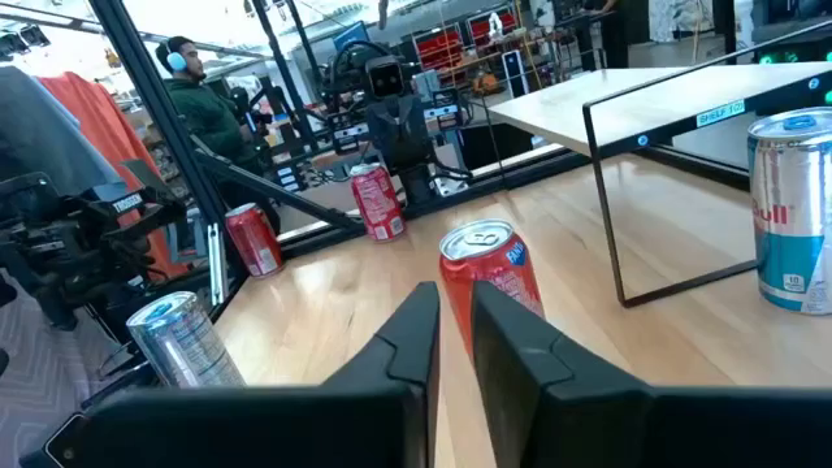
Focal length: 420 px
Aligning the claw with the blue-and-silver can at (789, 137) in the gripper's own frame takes 0.22 m right and 0.02 m up.
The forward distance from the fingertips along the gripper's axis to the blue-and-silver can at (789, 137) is 0.17 m.
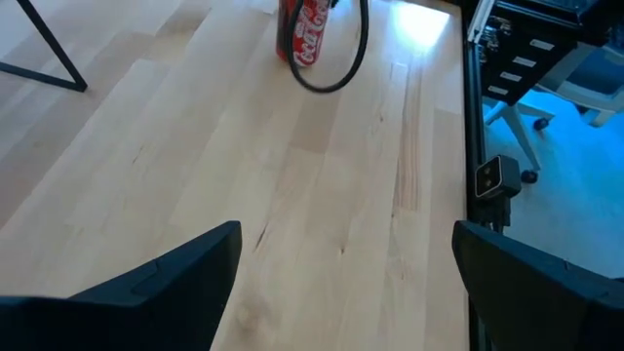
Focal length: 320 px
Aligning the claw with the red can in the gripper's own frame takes 0.01 m left and 0.10 m up.
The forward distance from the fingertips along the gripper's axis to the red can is 0.36 m.
